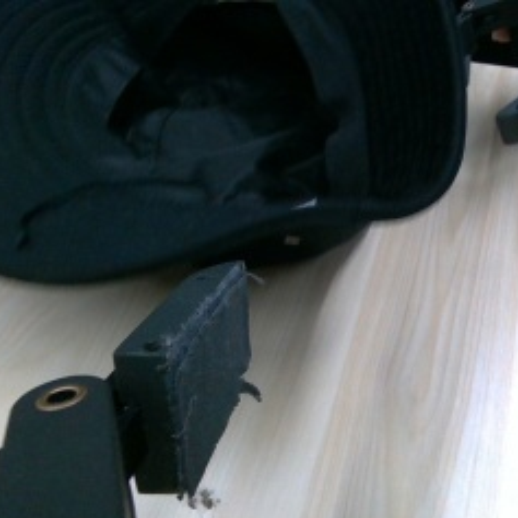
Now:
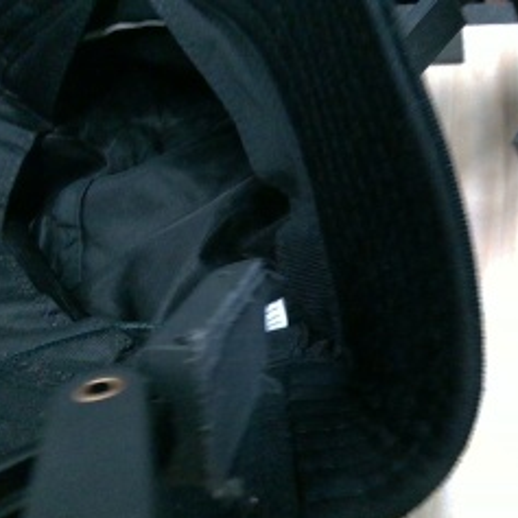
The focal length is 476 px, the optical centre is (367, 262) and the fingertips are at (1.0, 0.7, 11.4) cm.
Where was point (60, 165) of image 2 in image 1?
[147, 97]
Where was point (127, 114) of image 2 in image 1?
[205, 74]
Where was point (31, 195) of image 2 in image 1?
[127, 110]
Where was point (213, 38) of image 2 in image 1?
[306, 8]
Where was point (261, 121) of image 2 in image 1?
[331, 61]
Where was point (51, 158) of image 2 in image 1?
[144, 89]
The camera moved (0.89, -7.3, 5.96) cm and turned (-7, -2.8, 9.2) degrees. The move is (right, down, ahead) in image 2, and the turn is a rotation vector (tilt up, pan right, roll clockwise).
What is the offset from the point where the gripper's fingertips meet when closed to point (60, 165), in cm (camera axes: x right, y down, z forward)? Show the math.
Same point in image 1: (147, 97)
Lens distortion: small
Corrected for the turn = (147, 97) rotated by (7, 2.8, -9.2) degrees = (137, 71)
Disparity in y = 71 - 165 = -94 px
Pixels from centre = 71 - 262 = -191 px
Depth = (focal length * move down - pixels from centre * move ahead) / disparity = (476 * (-7.3) - (-191) * 5.96) / (-94) = (-3474.8 - (-1138.36)) / (-94) = -2336.44 / (-94) = 24.9 cm
Right of the camera: about -16.3 cm
Down from the camera: about -5.1 cm
From the fingertips = (right, down, depth) - fingertips = (-16.3, -5.1, 24.9) - (1.0, 0.7, 11.4) = (-17.3, -5.8, 13.5) cm
Between the fingers? no
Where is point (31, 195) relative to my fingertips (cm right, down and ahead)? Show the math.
Same point in image 1: (127, 110)
Lens distortion: small
Corrected for the turn = (127, 110) rotated by (7, 2.8, -9.2) degrees = (120, 88)
Disparity in y = 88 - 195 = -107 px
Pixels from centre = 88 - 262 = -174 px
Depth = (focal length * move down - pixels from centre * move ahead) / disparity = (476 * (-7.3) - (-174) * 5.96) / (-107) = (-3474.8 - (-1037.04)) / (-107) = -2437.76 / (-107) = 22.8 cm
Right of the camera: about -16.3 cm
Down from the camera: about -3.2 cm
From the fingertips = (right, down, depth) - fingertips = (-16.3, -3.2, 22.8) - (1.0, 0.7, 11.4) = (-17.3, -3.9, 11.4) cm
Between the fingers? no
